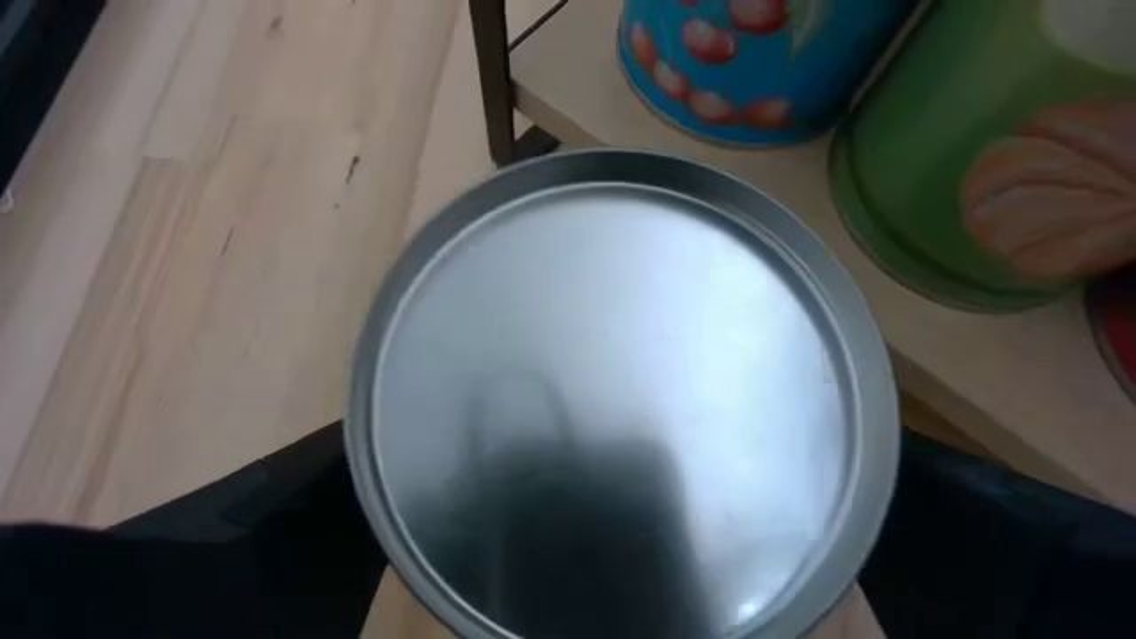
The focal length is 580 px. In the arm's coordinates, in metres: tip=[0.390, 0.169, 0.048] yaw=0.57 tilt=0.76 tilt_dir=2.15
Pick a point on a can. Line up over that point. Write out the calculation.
Can: pixel (748, 70)
Going straight down, the gripper lands at: (625, 424)
Error right in the image ≈ 0.029 m
Error up in the image ≈ 0.074 m
Image right, in the arm's axes = (cos(yaw), sin(yaw)) = (cos(0.57), sin(0.57)) = (0.842, 0.540)
Image up, in the arm's axes = (-sin(yaw), cos(yaw)) = (-0.540, 0.842)
Move = error right × image right + error up × image up = 0.029 × (0.842, 0.540) + 0.074 × (-0.540, 0.842) = (-0.016, 0.078) m
New position = tip + move = (0.390, 0.169) + (-0.016, 0.078) = (0.374, 0.247) m
Length of the move = √((-0.016)² + 0.078²) = 0.080 m
Lined up before moving (within 0.02 m)? 0.080 ≥ 0.02, so no
